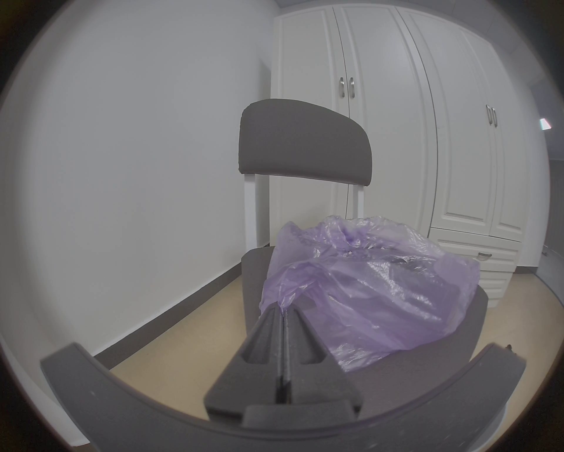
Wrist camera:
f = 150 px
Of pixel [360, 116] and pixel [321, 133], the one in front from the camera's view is pixel [321, 133].
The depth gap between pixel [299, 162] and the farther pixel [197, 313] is 11in.
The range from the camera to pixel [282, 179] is 29in.
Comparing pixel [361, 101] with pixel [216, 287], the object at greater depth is pixel [216, 287].
